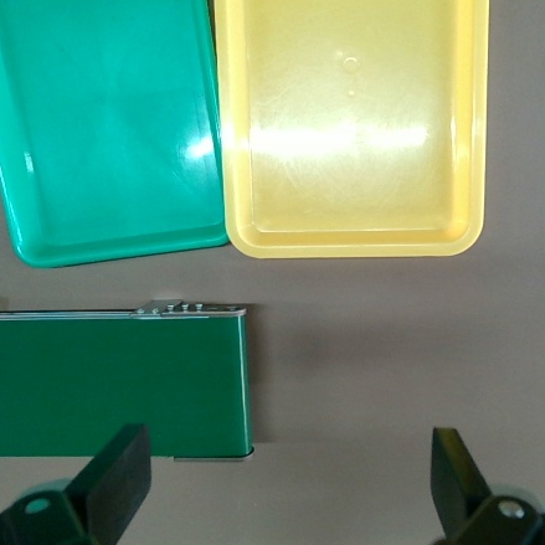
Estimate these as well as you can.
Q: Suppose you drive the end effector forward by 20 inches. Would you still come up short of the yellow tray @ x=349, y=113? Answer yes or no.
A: no
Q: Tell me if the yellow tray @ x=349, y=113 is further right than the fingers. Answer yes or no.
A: yes
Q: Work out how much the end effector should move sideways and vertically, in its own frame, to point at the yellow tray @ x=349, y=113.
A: 1.5 inches to the right, 7.0 inches up
